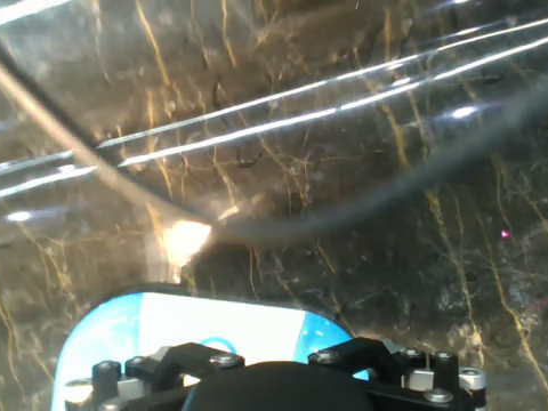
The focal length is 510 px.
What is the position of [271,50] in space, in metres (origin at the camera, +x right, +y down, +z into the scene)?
(-0.002, -0.089, 0.297)

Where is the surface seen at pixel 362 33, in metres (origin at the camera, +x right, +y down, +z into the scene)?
(0.051, -0.098, 0.294)

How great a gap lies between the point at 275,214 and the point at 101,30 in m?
0.148

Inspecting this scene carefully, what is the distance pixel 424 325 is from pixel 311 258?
7.3 centimetres

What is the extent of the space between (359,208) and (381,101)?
6.2 cm

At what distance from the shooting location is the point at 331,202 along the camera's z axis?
29.0 centimetres

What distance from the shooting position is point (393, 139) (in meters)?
0.287

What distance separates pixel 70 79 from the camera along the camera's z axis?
0.302m

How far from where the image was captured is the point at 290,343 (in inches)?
10.60

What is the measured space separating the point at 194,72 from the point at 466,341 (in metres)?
0.216

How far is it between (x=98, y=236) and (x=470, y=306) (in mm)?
213

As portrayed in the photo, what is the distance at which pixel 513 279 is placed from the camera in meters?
0.284

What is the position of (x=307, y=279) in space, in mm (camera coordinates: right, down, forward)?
(19, 42, 292)

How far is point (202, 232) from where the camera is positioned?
294mm

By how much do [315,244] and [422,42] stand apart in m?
0.130

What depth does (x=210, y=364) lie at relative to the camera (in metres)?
0.138

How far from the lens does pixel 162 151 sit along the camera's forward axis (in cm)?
29.6

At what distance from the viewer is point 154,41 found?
0.987ft
